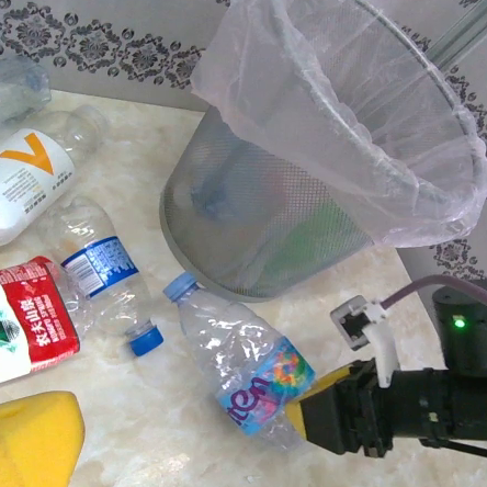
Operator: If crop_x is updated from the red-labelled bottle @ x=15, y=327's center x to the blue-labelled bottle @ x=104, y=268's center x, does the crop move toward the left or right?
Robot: right
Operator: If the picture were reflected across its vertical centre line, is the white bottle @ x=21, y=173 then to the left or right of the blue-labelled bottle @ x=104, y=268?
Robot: right
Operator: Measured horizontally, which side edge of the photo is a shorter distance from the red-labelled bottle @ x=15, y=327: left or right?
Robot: left
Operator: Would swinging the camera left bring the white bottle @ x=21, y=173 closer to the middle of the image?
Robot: yes
